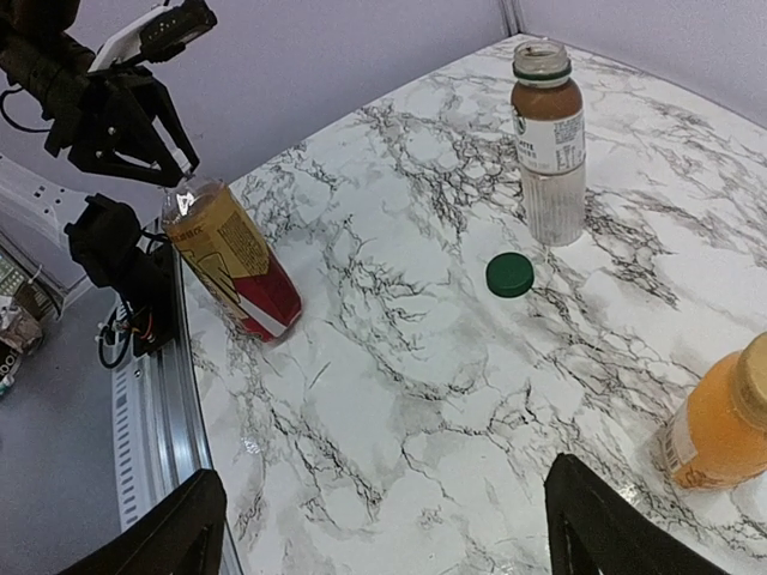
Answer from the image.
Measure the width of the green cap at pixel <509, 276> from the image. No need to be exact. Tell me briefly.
Roughly 0.04 m.

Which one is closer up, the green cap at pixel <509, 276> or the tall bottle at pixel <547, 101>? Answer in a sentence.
The nearer one is the tall bottle.

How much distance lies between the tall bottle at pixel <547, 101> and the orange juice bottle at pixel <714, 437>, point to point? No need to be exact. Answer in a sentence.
That's roughly 0.22 m.

